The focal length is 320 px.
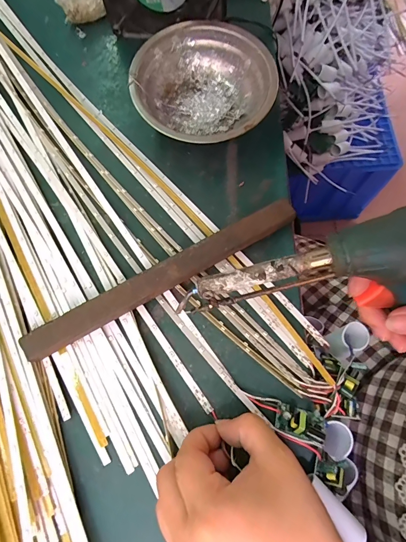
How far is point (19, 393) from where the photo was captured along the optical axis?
0.795 ft

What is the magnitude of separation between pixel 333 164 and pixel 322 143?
0.083m

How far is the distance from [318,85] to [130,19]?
19.21 inches

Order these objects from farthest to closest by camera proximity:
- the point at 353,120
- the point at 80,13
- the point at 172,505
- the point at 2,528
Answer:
1. the point at 353,120
2. the point at 80,13
3. the point at 2,528
4. the point at 172,505

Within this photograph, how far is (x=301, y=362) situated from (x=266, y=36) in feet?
1.078

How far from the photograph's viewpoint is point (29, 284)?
0.886 feet

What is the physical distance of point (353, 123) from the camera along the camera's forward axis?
796 mm

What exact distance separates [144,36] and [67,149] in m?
0.166

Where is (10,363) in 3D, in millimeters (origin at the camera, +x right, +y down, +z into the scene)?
(-147, 71, 247)

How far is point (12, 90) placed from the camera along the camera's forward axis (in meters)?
0.319

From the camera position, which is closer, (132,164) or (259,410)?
(259,410)

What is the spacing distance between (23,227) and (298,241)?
1.171 feet

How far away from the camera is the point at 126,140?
1.029 feet

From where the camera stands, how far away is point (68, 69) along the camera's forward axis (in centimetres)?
34.2

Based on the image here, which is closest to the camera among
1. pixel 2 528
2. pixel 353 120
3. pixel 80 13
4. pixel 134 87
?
pixel 2 528

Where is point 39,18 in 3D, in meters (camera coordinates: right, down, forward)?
(-0.186, -0.287, 0.368)

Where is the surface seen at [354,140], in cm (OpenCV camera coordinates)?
(39.0, -33.6, 83.1)

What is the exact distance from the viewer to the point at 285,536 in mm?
166

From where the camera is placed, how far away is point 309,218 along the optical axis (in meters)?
1.063

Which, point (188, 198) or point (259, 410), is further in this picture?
point (188, 198)

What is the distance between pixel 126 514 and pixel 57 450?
6.6 cm

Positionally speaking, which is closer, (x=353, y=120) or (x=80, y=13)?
(x=80, y=13)

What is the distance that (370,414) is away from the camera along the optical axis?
31.7 centimetres
